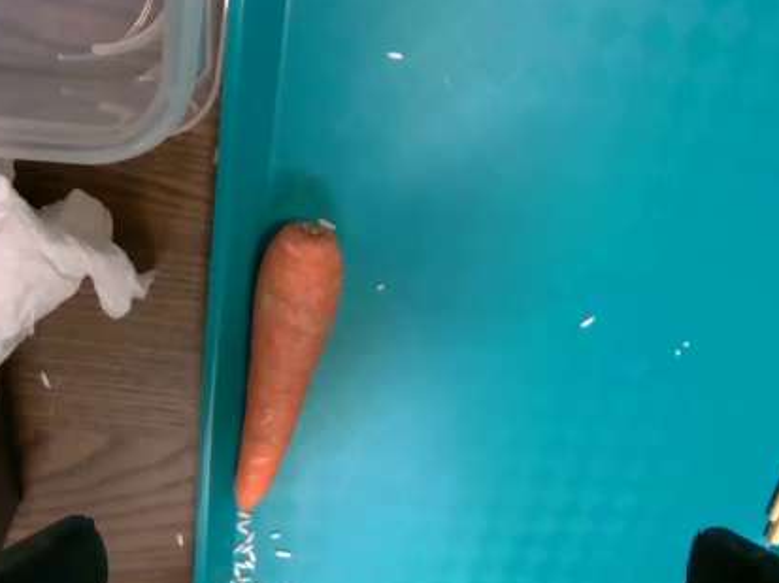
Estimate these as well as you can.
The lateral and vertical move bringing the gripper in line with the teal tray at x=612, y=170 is 3 inches to the right and 1 inch up.
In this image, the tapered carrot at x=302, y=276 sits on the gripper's left.
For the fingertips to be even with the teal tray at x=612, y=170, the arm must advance 6 inches.
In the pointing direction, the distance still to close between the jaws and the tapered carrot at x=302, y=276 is 5 inches.
